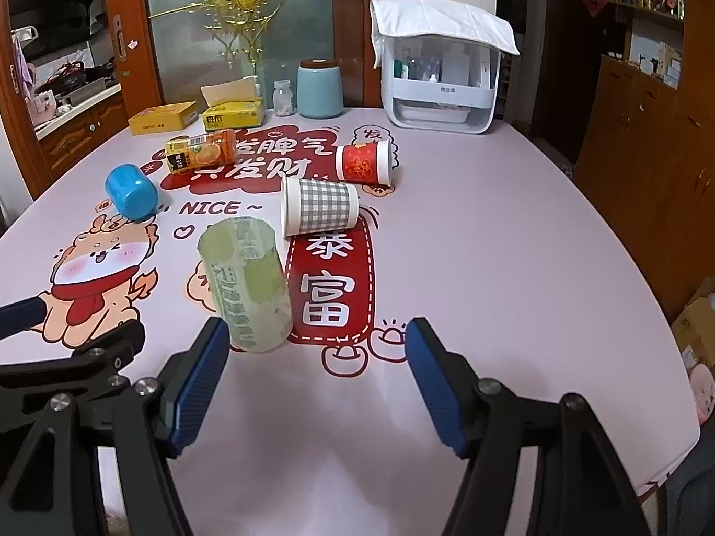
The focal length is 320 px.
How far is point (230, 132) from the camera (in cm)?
51.8
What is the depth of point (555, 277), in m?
0.31
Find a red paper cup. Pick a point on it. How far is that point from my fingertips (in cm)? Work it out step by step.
Where the fingertips would meet: at (319, 326), depth ≈ 12.9 cm
Red paper cup: at (360, 162), depth ≈ 43.8 cm
Ahead = object depth − fingertip depth = 43.8 − 12.9 = 30.9 cm
Right of the fingertips ≈ 6.1 cm
Down from the fingertips ≈ -14.3 cm
Straight-line distance = √(ahead² + right² + down²) = √(30.9² + 6.1² + (-14.3)²) = 34.6 cm
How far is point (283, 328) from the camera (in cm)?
25.9
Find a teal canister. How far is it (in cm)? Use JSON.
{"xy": [320, 79], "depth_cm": 65.3}
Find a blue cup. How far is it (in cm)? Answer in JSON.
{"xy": [131, 190], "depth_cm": 39.7}
